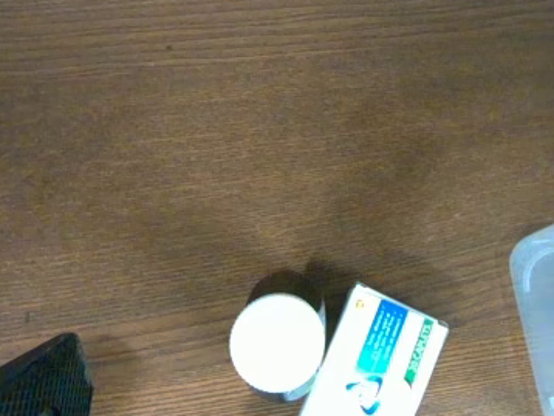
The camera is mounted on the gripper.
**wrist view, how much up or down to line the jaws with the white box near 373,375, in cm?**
down: 11.0

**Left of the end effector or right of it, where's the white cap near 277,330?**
left

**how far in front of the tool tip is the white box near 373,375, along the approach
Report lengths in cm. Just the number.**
9.8

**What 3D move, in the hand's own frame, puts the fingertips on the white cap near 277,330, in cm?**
left: 1.7, down: 3.9, forward: 5.0

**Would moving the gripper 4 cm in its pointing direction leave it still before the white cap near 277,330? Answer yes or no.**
Yes

